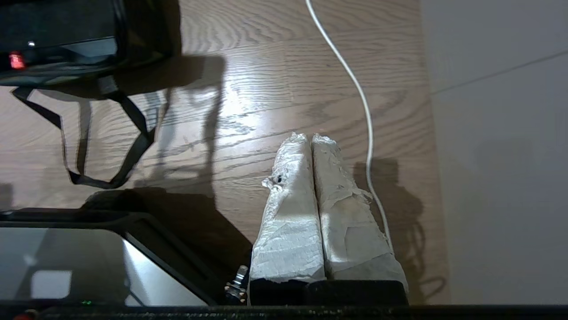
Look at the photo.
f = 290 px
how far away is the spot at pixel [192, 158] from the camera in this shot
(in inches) About 23.1 inches.
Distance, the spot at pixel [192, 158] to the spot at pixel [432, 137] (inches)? Estimated: 19.2 inches.
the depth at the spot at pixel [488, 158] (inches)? It's about 16.6 inches away.
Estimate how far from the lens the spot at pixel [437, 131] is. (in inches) Approximately 21.8 inches.
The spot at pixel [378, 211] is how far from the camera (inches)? It's about 23.0 inches away.
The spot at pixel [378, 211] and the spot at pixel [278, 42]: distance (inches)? 15.6 inches
